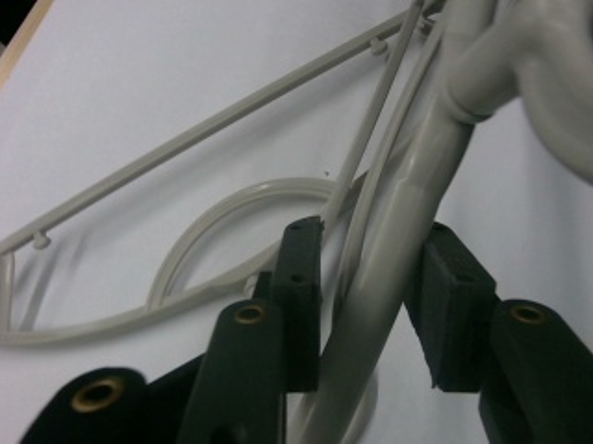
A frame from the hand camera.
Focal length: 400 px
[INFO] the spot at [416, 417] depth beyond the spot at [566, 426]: 10.4 cm.
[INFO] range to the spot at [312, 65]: 23.8 cm.
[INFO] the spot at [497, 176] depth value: 18.0 cm.
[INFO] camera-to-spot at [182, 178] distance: 26.3 cm.
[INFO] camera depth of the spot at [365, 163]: 21.0 cm.
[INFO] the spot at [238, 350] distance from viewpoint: 6.4 cm.
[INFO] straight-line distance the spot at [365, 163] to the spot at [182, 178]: 12.1 cm.
